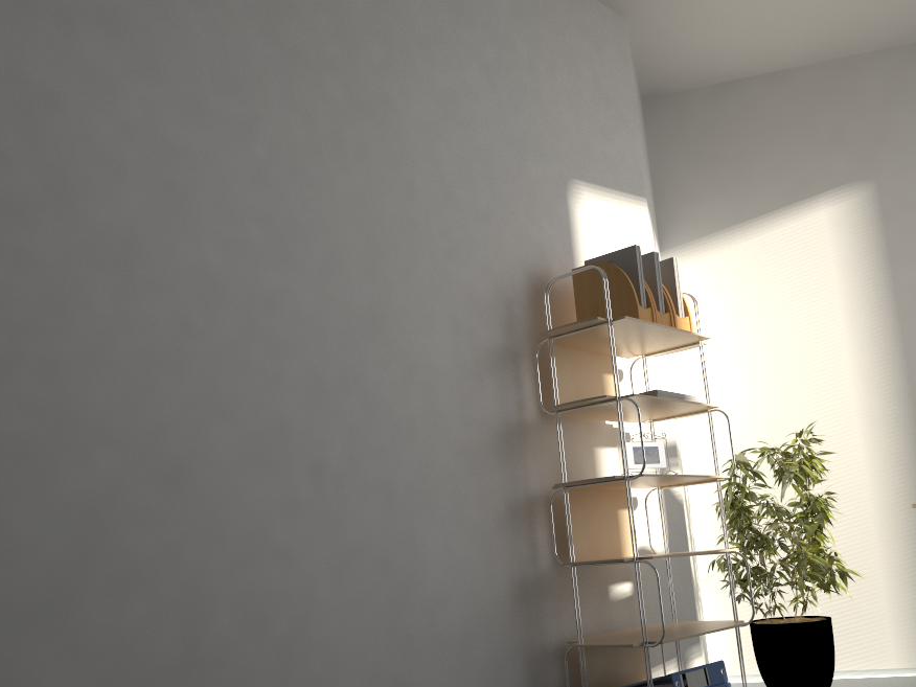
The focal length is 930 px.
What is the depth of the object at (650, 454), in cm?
312.3
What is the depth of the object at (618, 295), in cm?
319.0
